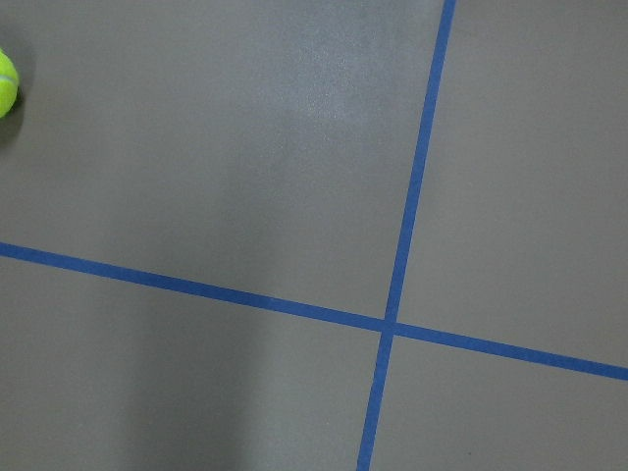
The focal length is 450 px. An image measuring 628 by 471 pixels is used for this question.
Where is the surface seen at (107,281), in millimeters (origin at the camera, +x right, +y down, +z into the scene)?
(-161, 37, 352)

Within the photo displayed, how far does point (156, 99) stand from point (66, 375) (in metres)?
0.226

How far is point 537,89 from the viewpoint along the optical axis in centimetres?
38.9

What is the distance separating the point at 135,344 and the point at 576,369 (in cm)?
35.3

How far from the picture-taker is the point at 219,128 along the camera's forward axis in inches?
14.53

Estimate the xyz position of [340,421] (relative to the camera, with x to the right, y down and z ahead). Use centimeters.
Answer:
(2.0, 14.6, 35.3)

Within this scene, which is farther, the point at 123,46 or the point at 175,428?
the point at 123,46

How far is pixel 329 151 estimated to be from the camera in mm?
373

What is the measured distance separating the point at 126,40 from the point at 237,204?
16.4 centimetres

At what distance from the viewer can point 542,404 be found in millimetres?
363

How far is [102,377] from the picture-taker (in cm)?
34.5

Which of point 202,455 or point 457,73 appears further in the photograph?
point 457,73

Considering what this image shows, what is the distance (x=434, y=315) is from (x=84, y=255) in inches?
11.02

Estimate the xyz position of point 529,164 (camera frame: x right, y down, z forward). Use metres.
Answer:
(0.182, -0.059, 0.382)

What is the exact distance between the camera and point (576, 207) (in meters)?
0.381

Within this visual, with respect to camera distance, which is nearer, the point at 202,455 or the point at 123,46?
the point at 202,455

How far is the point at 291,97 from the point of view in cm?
37.5

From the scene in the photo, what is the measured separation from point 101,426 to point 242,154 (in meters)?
0.235

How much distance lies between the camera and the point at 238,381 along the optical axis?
0.351 metres

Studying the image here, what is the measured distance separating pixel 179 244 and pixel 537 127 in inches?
12.39

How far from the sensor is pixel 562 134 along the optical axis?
1.269 ft
